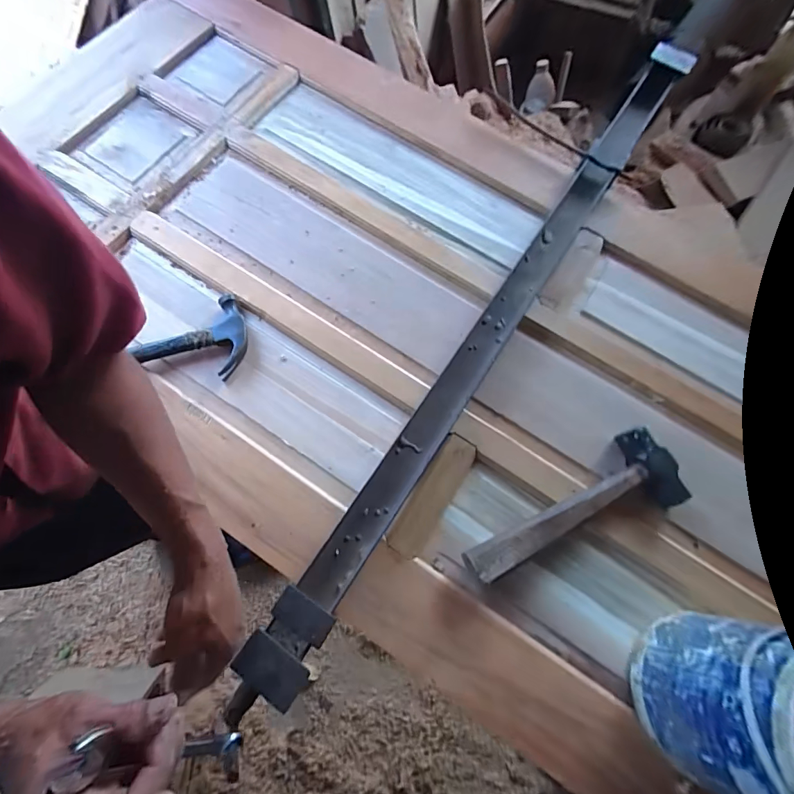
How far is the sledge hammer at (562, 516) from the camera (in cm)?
51.8
